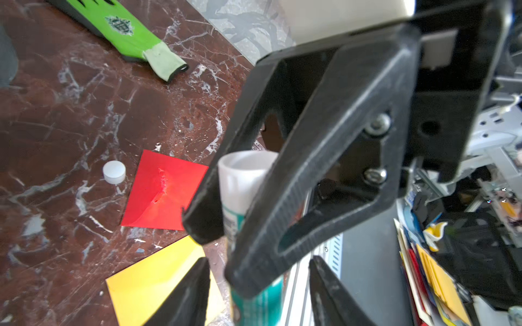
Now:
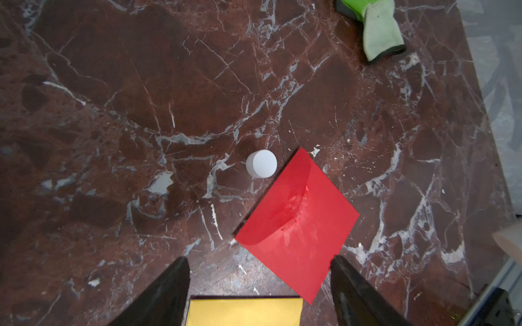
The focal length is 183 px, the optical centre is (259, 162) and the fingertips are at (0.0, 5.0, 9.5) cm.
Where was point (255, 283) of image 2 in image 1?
[155, 242]
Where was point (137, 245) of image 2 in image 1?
[35, 274]
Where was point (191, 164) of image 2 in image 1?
[55, 201]
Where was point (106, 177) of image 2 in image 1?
out of view
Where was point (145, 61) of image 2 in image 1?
out of view
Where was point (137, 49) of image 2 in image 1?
out of view
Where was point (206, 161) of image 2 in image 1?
[68, 193]
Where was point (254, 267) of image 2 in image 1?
[149, 234]
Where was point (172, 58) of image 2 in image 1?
out of view
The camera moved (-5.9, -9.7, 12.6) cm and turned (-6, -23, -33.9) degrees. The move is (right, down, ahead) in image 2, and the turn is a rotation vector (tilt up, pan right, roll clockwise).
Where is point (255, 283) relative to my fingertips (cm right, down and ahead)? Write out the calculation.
Match in image 1: (155, 242)
Lens distortion: small
Corrected for the turn = (155, 242) rotated by (6, 23, 33.9) degrees = (219, 171)
Disparity in y = 171 - 283 = -112 px
Pixels from centre = 171 - 162 = 9 px
Depth = (focal length × move down - pixels from centre × move ahead) / disparity = (183 × (-9.7) - 9 × 12.6) / (-112) = (-1775.1 - 113.4) / (-112) = -1888.5 / (-112) = 16.9 cm
Right of the camera ≈ -0.4 cm
Down from the camera ≈ 10.5 cm
Offset = (right, down, depth) - fingertips = (-0.4, 10.5, 16.9) - (0.0, 5.0, 9.5) = (-0.4, 5.5, 7.4) cm
If I closed now, would that point be between the fingertips? no
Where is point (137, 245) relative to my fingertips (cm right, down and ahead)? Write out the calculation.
Match in image 1: (35, 274)
Lens distortion: small
Corrected for the turn = (35, 274) rotated by (6, 23, 33.9) degrees = (153, 142)
Disparity in y = 142 - 245 = -103 px
Pixels from centre = 142 - 162 = -20 px
Depth = (focal length × move down - pixels from centre × move ahead) / disparity = (183 × (-9.7) - (-20) × 12.6) / (-103) = (-1775.1 - (-252)) / (-103) = -1523.1 / (-103) = 14.8 cm
Right of the camera ≈ -9.9 cm
Down from the camera ≈ 6.3 cm
Offset = (right, down, depth) - fingertips = (-9.9, 6.3, 14.8) - (0.0, 5.0, 9.5) = (-9.9, 1.3, 5.3) cm
If I closed now, would that point be between the fingertips? no
